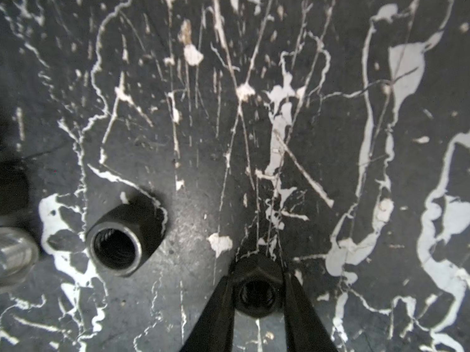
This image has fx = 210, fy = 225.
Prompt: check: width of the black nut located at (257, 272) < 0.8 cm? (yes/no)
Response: no

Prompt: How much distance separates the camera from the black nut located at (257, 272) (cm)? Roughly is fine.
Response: around 9 cm

